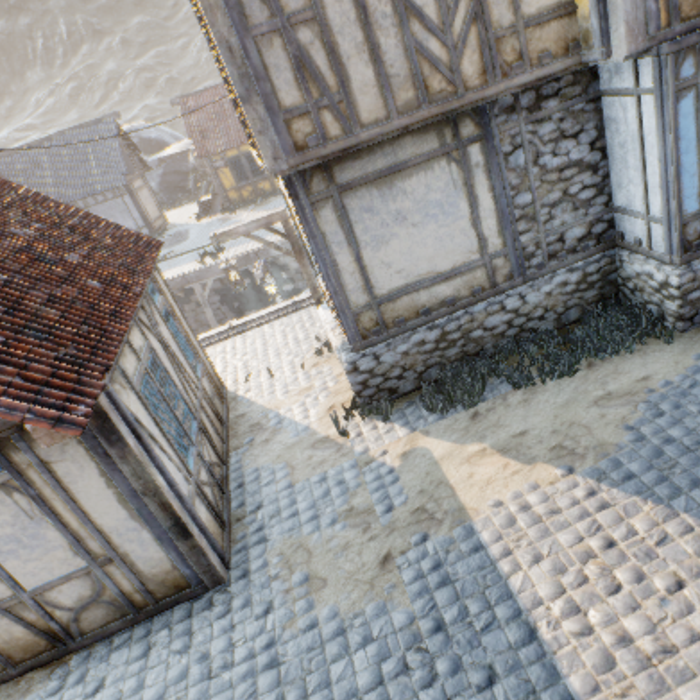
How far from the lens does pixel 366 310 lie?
30.4ft

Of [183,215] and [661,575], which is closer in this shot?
[661,575]

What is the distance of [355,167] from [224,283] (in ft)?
51.6

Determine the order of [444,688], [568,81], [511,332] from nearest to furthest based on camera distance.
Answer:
[444,688]
[568,81]
[511,332]

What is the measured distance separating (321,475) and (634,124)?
22.7ft

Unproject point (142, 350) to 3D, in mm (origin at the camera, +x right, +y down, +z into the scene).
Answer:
(-2725, 50, 8228)

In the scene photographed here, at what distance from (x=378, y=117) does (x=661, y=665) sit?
22.9 ft

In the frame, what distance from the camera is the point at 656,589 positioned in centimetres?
494

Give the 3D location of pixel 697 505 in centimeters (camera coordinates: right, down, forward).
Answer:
(373, 167, 557)

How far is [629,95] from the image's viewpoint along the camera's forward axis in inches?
316

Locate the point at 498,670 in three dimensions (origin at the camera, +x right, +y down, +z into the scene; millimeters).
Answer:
(1367, 2945, 4876)

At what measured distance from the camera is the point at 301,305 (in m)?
15.6

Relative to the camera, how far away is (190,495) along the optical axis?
24.1 ft

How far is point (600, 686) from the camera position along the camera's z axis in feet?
14.4

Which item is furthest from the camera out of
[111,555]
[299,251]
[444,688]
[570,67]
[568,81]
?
[299,251]

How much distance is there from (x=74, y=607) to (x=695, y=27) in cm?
1039

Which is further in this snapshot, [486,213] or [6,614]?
[486,213]

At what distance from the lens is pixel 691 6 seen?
277 inches

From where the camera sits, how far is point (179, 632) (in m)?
6.83

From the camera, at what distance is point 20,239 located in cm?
893

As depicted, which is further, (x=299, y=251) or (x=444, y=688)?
(x=299, y=251)

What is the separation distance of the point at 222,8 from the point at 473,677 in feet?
25.0

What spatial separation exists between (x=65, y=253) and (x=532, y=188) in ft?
23.3
